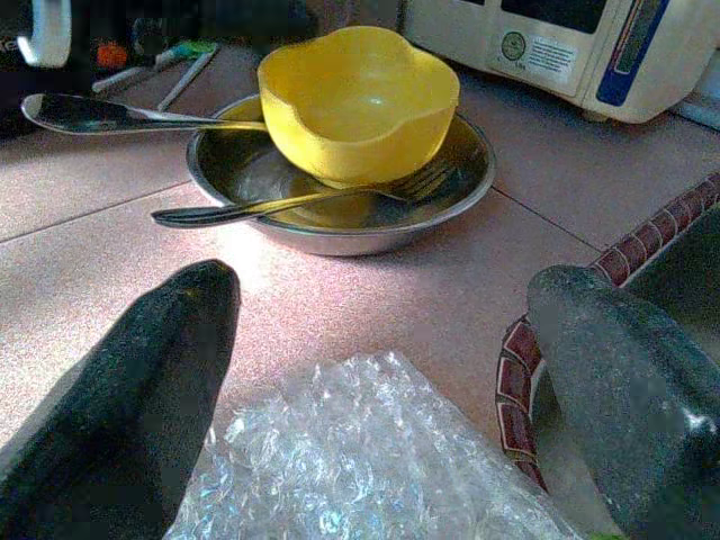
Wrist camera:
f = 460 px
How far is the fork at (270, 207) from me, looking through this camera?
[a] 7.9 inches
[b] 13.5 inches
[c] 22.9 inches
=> a
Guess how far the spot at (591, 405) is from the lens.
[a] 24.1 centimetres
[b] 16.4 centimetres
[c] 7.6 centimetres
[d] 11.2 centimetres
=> c
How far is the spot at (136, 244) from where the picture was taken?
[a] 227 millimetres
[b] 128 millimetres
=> a
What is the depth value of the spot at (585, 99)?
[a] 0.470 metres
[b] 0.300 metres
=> b
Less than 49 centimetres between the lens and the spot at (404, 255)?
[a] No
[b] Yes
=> b
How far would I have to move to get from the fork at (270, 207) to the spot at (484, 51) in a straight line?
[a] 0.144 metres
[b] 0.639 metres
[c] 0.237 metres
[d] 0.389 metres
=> c
